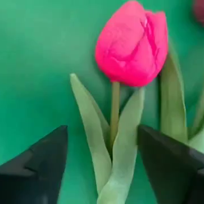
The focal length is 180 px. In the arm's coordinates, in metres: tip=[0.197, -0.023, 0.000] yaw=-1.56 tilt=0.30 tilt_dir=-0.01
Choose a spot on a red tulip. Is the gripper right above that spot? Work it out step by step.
Red tulip: pixel (132, 42)
Going straight down, the gripper lands at: (105, 131)
Gap right in the picture ~ 0.012 m
Gap up in the picture ~ 0.049 m
Picture right, in the arm's axes = (cos(yaw), sin(yaw)) = (cos(-1.56), sin(-1.56)) = (0.011, -1.000)
Picture up, in the arm's axes = (-sin(yaw), cos(yaw)) = (1.000, 0.011)
Move = gap right * picture right + gap up * picture up = 0.012 * (0.011, -1.000) + 0.049 * (1.000, 0.011) = (0.049, -0.011) m
Goal = tip + move = (0.197, -0.023) + (0.049, -0.011) = (0.246, -0.034) m
Distance to move = sqrt(0.049**2 + (-0.011)**2) = 0.050 m
Lined up (within 0.02 m)? 0.050 >= 0.02, so no
